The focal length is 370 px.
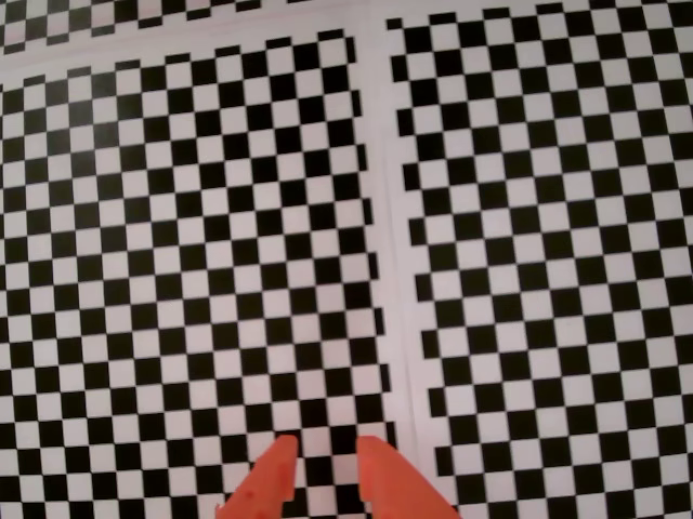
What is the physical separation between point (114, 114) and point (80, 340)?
0.184 feet

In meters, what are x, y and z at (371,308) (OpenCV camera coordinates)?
(0.007, 0.011, 0.091)

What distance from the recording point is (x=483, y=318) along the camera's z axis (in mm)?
90

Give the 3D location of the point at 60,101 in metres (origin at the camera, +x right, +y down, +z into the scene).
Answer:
(-0.071, -0.041, 0.093)

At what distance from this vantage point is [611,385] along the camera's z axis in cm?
8.9

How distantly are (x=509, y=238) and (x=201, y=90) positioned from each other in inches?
3.26

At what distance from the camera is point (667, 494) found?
0.286 ft

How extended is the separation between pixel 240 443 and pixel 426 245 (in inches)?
2.58

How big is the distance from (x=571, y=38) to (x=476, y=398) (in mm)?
90

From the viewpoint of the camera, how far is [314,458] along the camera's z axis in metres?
0.09

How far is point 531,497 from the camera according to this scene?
0.290 feet

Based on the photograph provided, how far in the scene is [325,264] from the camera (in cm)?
9.1

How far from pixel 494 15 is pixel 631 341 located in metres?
0.09

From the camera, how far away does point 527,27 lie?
0.09 metres

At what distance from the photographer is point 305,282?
9.1 cm

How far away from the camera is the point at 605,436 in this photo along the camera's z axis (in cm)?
8.8

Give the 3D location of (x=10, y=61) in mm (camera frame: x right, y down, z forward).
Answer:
(-85, -52, 93)

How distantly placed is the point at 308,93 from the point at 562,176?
0.06 metres
